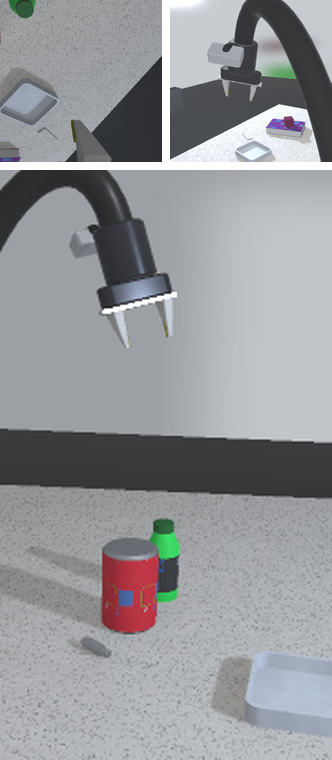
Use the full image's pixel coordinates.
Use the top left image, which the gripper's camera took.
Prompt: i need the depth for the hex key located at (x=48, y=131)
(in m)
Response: About 0.761m from the camera.

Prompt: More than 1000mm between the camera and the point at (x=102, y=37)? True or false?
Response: false

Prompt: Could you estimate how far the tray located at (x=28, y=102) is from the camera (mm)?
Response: Somewhere near 656mm.

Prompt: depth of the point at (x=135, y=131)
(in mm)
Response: Roughly 2320mm.

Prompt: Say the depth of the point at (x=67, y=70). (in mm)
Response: 633mm or so.

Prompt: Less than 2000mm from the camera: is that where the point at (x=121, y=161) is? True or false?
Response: false

